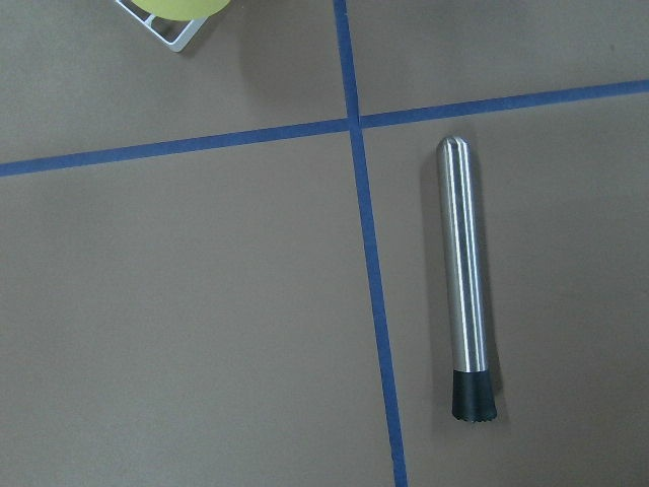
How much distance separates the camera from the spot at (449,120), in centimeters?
Around 36 cm.

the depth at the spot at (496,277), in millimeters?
It's about 367 mm away.

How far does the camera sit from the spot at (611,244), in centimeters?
It's about 37 cm away.

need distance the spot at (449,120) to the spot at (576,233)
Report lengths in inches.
~5 in

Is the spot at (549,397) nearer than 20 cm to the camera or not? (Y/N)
N.

